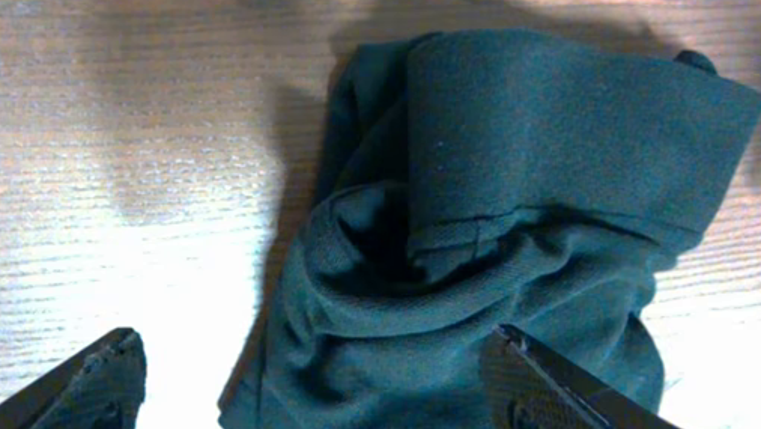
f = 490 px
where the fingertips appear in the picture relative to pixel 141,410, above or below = above
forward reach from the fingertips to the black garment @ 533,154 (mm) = 74
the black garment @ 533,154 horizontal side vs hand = right
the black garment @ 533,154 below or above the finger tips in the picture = above
